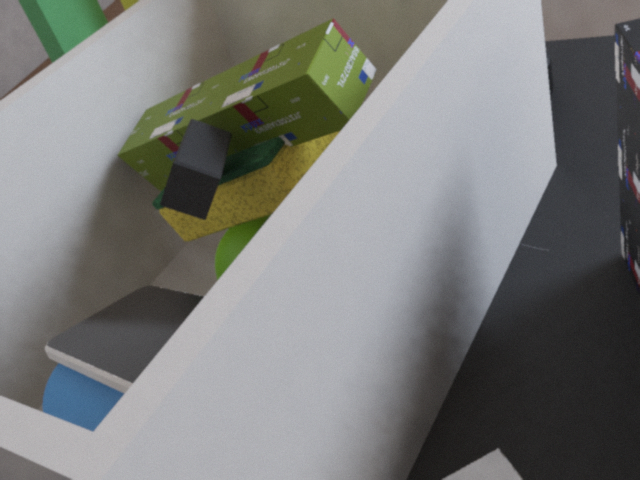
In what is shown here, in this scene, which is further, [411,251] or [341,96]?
[341,96]

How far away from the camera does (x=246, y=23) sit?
0.551 meters

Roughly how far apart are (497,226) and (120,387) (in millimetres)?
230

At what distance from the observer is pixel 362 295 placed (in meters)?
0.297

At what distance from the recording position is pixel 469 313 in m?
0.404

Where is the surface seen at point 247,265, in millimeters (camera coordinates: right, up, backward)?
(-24, -9, -242)

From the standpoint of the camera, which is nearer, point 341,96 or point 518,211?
point 341,96

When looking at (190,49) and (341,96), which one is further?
(190,49)

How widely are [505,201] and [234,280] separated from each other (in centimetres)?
24.2

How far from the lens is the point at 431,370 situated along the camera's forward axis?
36.8cm

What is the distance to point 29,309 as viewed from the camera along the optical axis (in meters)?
0.452

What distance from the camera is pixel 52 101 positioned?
0.448 meters

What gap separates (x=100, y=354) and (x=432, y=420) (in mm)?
172

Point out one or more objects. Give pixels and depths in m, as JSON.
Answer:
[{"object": "box", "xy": [260, 100], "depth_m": 0.390}]

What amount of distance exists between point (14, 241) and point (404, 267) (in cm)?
24.8

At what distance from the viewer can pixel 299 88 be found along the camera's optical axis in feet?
1.218

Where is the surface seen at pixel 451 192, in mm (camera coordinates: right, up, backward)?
(66, 24, -362)

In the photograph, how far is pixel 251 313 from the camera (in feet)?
0.770
